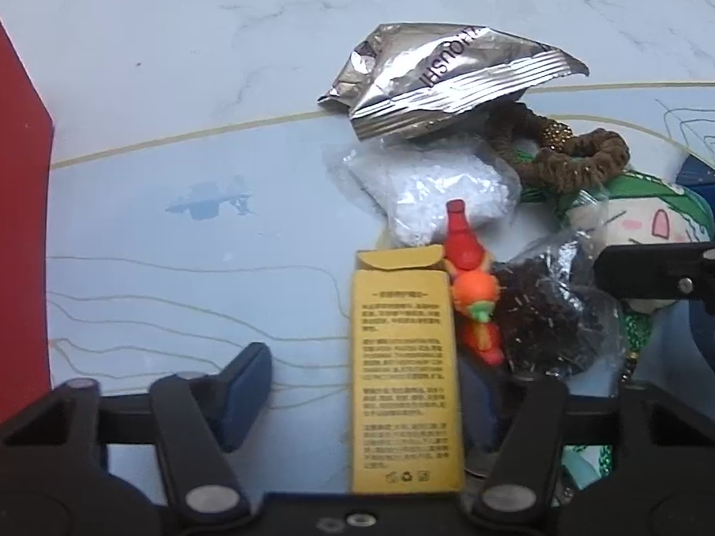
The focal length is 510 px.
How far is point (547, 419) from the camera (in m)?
0.081
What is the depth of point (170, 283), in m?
0.188
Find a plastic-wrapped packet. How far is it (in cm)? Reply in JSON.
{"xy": [408, 180], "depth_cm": 19.9}
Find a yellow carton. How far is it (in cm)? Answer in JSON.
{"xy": [405, 387], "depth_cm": 14.1}
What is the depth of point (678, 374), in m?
0.175
